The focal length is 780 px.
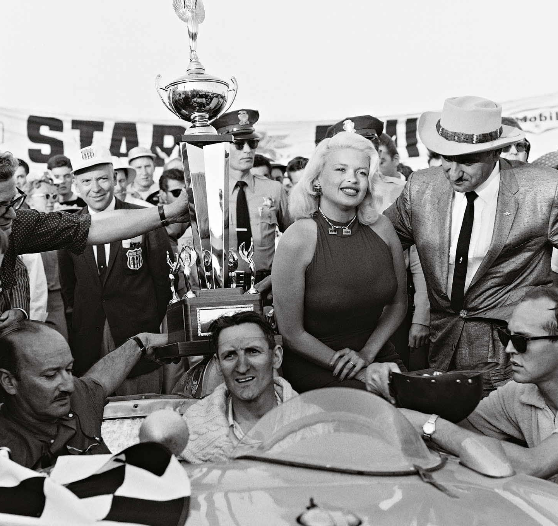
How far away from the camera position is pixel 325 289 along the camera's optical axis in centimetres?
304

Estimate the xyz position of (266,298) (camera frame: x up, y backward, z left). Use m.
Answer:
(-0.18, -3.85, 0.06)

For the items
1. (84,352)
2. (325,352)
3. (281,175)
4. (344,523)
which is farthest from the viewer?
(281,175)

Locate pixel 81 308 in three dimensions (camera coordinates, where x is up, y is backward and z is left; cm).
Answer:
(-26, -454, 114)

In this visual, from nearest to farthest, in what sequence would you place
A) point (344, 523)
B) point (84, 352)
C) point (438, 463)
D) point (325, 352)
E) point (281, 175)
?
1. point (344, 523)
2. point (438, 463)
3. point (325, 352)
4. point (84, 352)
5. point (281, 175)

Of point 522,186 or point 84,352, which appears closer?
point 522,186

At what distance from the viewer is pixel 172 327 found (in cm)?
318

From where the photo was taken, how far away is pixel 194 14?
3.37 m

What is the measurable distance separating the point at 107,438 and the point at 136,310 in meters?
1.53

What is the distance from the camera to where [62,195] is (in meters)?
6.15

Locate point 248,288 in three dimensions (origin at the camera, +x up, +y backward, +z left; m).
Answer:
(-0.12, -3.58, 0.14)

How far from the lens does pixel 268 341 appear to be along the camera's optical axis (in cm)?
277

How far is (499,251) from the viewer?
314 cm

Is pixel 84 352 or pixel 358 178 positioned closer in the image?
pixel 358 178

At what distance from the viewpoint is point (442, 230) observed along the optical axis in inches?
128

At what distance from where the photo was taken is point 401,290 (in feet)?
10.7

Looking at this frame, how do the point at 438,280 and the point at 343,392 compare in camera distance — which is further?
the point at 438,280

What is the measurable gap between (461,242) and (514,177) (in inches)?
13.9

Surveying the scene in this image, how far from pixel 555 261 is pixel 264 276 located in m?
1.50

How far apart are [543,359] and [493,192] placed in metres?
0.97

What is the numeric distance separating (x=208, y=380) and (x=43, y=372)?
78 cm

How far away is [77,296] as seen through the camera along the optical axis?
4.57m

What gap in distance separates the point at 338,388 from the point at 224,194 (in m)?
1.42
